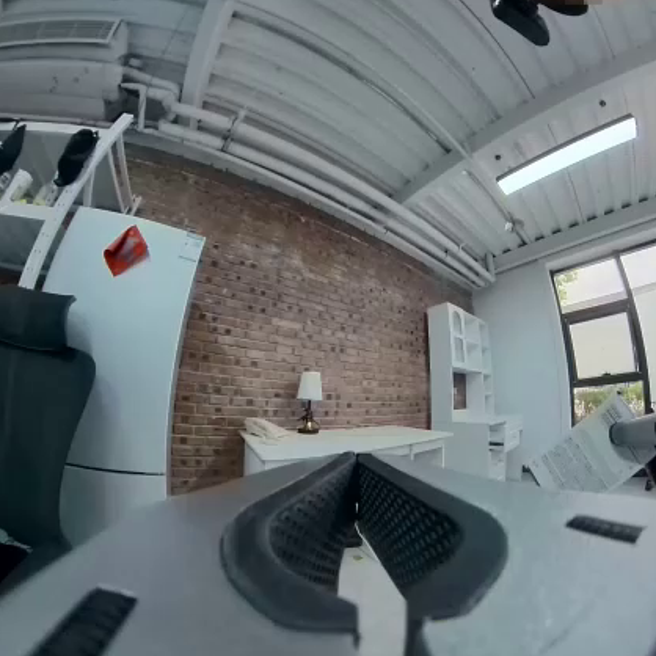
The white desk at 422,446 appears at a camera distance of 51 in.
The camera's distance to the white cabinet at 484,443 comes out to 66 in.
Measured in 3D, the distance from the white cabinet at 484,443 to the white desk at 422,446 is 30 in.
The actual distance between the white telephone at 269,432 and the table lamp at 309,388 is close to 15 in.
